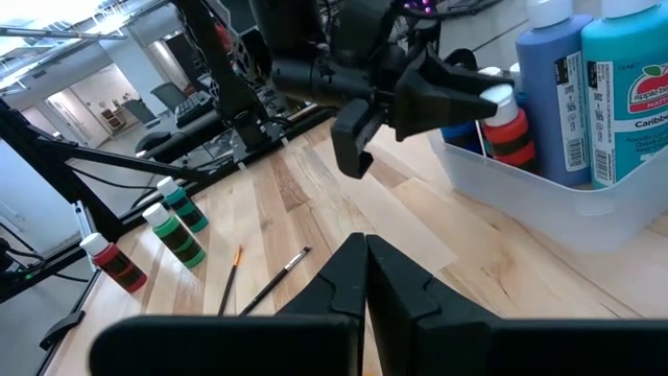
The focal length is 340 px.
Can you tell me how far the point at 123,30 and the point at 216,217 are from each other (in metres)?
5.132

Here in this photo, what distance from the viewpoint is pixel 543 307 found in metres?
0.233

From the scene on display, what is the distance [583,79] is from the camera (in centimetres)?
24.9

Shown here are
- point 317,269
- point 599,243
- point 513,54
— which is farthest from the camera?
point 513,54

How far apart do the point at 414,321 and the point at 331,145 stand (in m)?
0.578

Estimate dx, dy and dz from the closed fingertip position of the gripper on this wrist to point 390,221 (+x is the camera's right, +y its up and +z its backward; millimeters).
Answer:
(53, -17, -270)

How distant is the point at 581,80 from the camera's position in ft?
0.820

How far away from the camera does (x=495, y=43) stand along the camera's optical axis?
3172 millimetres

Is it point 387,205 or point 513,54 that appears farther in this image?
point 513,54

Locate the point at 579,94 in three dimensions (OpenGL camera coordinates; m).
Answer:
(0.186, 0.072, -0.255)

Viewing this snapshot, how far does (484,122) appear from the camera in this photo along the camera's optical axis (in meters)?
0.278

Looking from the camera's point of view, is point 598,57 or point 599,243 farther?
point 599,243

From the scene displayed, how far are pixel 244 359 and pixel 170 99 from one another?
3976 mm

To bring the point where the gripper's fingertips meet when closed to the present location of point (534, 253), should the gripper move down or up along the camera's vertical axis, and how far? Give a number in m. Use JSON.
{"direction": "down", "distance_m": 0.032}

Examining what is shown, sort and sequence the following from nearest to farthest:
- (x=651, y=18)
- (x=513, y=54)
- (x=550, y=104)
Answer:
(x=651, y=18) → (x=550, y=104) → (x=513, y=54)

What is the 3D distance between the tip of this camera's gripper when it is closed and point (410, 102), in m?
0.188

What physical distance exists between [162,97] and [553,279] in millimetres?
3897

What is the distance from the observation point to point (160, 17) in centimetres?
461.9

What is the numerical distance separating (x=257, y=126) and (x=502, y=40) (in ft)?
10.679

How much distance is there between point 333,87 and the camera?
11.33 inches

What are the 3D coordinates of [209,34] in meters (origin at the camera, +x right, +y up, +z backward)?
(-0.222, 0.275, -0.600)

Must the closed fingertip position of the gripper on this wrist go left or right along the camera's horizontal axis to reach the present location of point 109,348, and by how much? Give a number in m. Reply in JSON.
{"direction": "left", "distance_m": 0.034}

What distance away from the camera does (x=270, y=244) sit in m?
0.446

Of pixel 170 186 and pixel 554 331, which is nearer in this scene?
pixel 554 331

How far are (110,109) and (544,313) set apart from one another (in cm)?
546.2

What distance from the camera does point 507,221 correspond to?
1.008ft

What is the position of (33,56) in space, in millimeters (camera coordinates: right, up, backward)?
(-3675, 1624, -4122)
